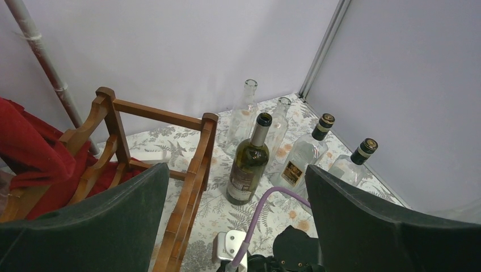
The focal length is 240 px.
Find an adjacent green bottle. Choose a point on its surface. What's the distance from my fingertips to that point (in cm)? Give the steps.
Where the fingertips would meet: pixel (238, 169), depth ≈ 14.9 cm
Adjacent green bottle: pixel (251, 158), depth ≈ 50.3 cm
Forward = object depth - fingertip depth = 50.3 - 14.9 = 35.4 cm
Right of the fingertips ≈ 2.2 cm
Down from the fingertips ≈ 2.3 cm
Straight-line distance = √(forward² + right² + down²) = √(35.4² + 2.2² + 2.3²) = 35.5 cm
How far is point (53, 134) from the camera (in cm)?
52.8
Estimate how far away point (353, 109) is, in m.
0.87
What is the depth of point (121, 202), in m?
0.09
